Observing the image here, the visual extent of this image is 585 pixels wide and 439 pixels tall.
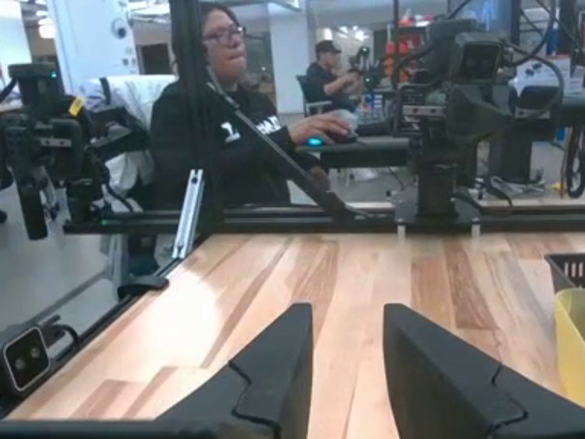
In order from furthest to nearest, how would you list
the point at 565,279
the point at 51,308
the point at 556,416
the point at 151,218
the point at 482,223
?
the point at 51,308, the point at 151,218, the point at 482,223, the point at 565,279, the point at 556,416

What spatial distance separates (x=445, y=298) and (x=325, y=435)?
9.80 inches

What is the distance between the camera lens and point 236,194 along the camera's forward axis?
0.871 metres

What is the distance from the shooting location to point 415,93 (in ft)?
1.860

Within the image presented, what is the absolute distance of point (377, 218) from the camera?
0.779 m

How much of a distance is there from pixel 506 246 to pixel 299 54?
12.289 feet

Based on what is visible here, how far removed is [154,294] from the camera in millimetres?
605

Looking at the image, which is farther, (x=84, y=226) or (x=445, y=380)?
(x=84, y=226)

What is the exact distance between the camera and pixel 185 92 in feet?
2.528

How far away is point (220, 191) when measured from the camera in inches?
32.06

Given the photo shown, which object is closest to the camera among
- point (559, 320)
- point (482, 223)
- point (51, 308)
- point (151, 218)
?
point (559, 320)

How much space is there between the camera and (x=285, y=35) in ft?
13.537

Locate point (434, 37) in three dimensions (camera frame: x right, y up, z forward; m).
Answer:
(0.174, 0.222, 0.607)

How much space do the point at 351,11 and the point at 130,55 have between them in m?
1.801

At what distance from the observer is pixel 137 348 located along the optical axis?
0.486 meters

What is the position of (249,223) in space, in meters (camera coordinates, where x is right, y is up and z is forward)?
(-0.071, -0.007, 0.822)

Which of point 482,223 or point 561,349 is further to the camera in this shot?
point 482,223

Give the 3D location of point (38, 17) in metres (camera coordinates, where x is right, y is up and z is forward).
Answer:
(-2.223, 1.769, 4.421)

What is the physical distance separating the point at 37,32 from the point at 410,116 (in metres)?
4.792

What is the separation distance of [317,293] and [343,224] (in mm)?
238

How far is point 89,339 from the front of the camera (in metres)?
0.511

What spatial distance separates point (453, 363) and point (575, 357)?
0.319 meters

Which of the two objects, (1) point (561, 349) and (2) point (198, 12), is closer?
(1) point (561, 349)
